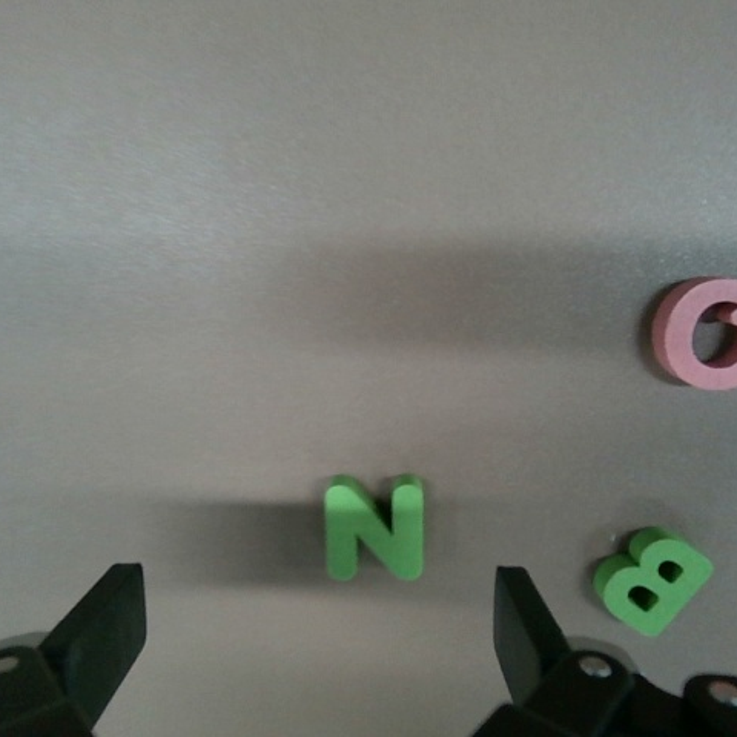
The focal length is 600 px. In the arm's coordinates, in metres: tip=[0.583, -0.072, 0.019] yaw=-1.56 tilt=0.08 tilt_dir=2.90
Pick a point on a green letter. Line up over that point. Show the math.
Green letter: at (353, 521)
Spot straight below the gripper: (324, 562)
Gap right in the picture ~ 0.009 m
Gap up in the picture ~ 0.014 m
Picture right, in the arm's axes = (cos(yaw), sin(yaw)) = (cos(-1.56), sin(-1.56)) = (0.011, -1.000)
Picture up, in the arm's axes = (-sin(yaw), cos(yaw)) = (1.000, 0.011)
Move = gap right * picture right + gap up * picture up = 0.009 * (0.011, -1.000) + 0.014 * (1.000, 0.011) = (0.014, -0.009) m
New position = tip + move = (0.583, -0.072) + (0.014, -0.009) = (0.597, -0.081) m
Length of the move = sqrt(0.014**2 + (-0.009)**2) = 0.017 m
Lined up already (within 0.02 m)? 0.017 < 0.02, so yes
